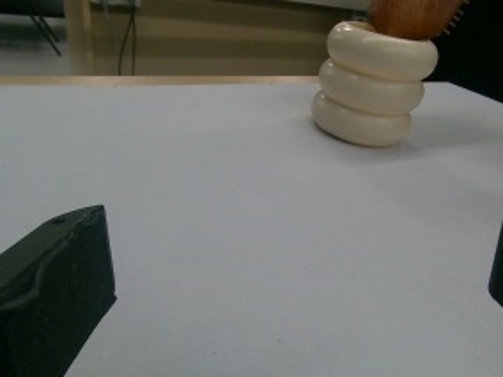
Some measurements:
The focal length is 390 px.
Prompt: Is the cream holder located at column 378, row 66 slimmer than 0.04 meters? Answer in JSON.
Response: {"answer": false}

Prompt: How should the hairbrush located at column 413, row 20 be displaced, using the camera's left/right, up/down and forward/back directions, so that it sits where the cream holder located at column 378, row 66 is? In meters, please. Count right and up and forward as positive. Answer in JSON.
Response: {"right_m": -0.035, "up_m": -0.045, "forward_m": -0.008}

